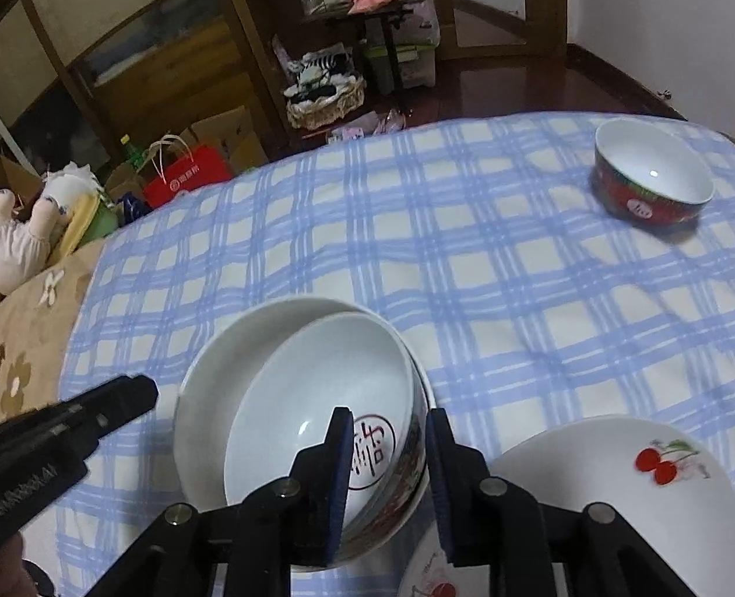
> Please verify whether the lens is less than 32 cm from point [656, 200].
yes
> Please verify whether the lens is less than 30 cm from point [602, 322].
yes
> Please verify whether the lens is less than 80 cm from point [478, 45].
no
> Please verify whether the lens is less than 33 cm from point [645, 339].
yes
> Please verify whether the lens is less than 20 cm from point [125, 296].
no
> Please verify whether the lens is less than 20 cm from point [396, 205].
no
